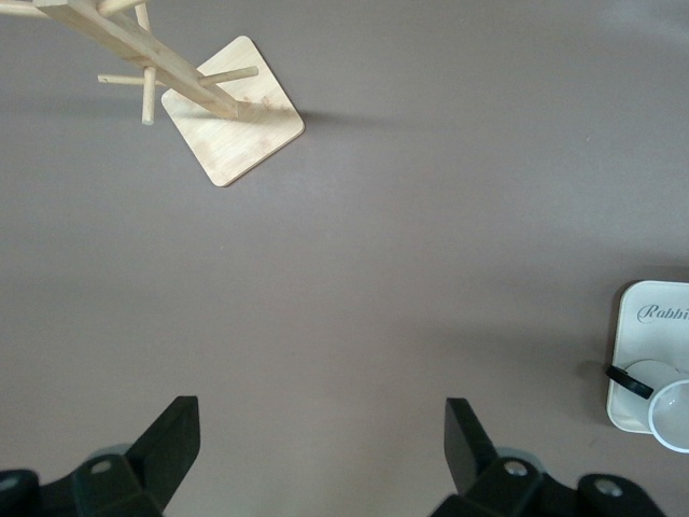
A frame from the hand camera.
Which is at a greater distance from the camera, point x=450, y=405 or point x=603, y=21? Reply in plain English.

Of point x=450, y=405 and point x=603, y=21, the more distant from the viewpoint is point x=603, y=21.

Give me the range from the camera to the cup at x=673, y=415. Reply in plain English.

Along the camera's viewing axis, the cup at x=673, y=415 is 56.8 centimetres out.

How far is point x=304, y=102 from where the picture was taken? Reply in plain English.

From the look of it, point x=304, y=102 is 60.1 centimetres from the camera.

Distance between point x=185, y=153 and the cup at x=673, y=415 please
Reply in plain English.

The segment joining point x=185, y=153 and the cup at x=673, y=415 has a length of 78.7 centimetres.

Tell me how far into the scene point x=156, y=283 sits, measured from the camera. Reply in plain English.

Looking through the camera, point x=156, y=283 is about 65.0 centimetres away.

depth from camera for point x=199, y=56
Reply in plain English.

The depth at point x=199, y=56 is 60.8 centimetres.

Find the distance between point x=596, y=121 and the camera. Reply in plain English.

From the look of it, point x=596, y=121 is 56.8 centimetres from the camera.

